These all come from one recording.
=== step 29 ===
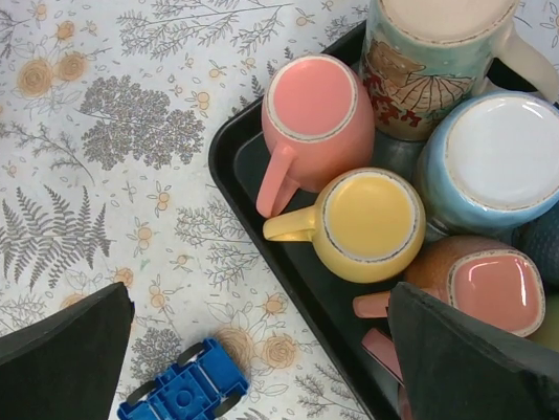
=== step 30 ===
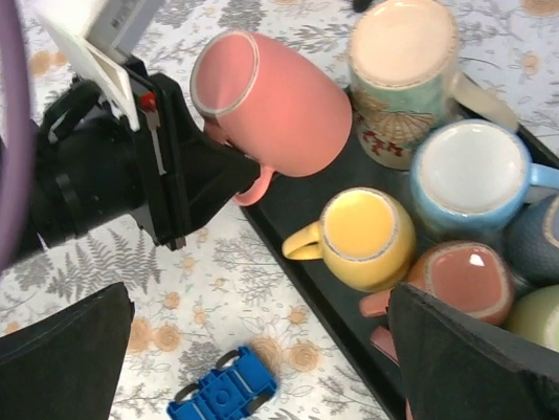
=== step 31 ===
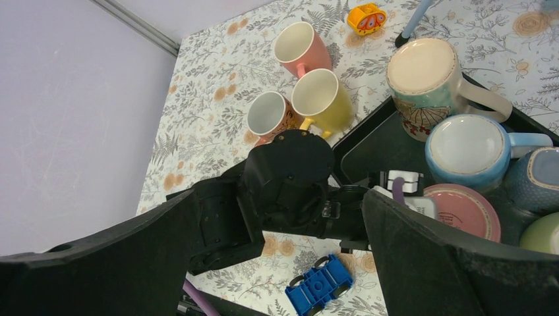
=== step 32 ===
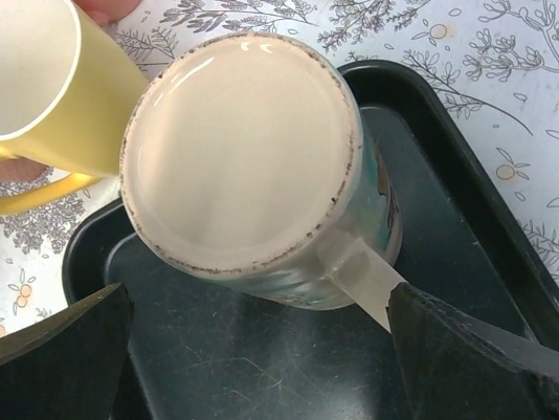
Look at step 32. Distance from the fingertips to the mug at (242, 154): five centimetres.
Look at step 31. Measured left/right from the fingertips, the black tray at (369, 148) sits fourteen centimetres to the right.
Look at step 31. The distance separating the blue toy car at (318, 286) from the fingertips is thirty-three centimetres.
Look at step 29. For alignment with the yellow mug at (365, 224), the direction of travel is right.
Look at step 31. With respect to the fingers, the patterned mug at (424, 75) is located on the right.
